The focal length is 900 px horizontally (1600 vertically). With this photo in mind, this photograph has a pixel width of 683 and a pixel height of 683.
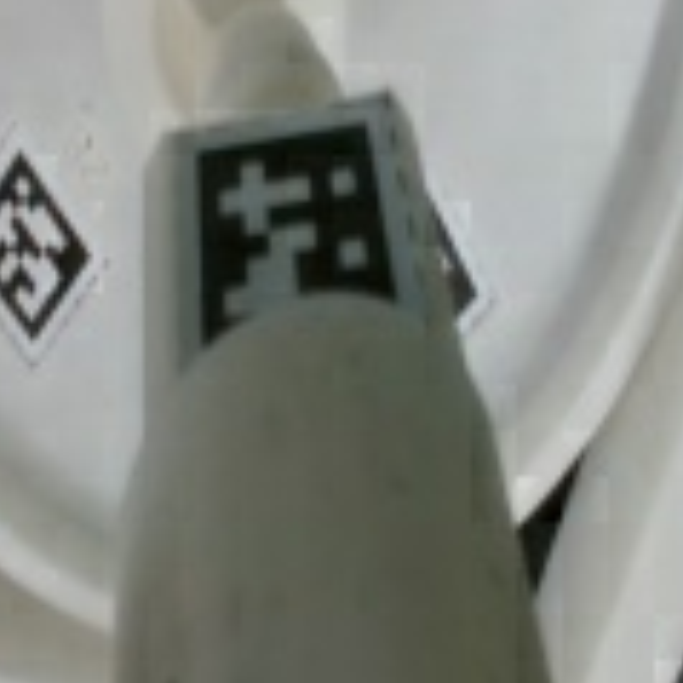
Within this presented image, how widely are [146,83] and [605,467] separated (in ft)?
0.377

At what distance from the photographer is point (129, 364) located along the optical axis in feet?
0.680

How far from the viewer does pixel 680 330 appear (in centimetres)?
19.4

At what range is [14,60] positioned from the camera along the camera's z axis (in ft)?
0.601

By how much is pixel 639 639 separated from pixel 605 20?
79 millimetres

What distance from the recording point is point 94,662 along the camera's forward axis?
0.716ft

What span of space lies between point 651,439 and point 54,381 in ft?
0.438

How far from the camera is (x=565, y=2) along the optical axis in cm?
18.6

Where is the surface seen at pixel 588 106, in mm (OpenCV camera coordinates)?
(51, -27, 193)

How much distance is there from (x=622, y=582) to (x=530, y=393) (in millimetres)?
31

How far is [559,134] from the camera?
0.195 metres

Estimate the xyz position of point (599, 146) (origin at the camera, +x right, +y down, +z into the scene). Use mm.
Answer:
(54, -23, 196)

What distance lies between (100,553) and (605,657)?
12.0 cm

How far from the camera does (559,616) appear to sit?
0.742 ft

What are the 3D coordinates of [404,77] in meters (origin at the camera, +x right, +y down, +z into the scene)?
(0.013, -0.031, 0.190)

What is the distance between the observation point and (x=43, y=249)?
197 millimetres

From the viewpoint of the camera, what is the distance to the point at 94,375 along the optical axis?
20.7cm

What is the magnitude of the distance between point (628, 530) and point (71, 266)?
0.128m
